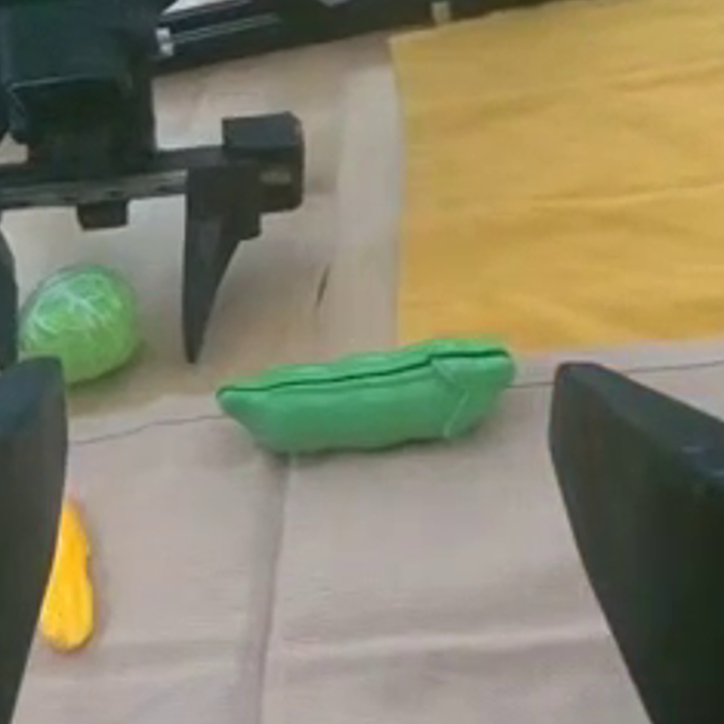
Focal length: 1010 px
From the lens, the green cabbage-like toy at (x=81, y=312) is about 39.6 cm away.
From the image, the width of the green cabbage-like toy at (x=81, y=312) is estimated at 4.6 cm.
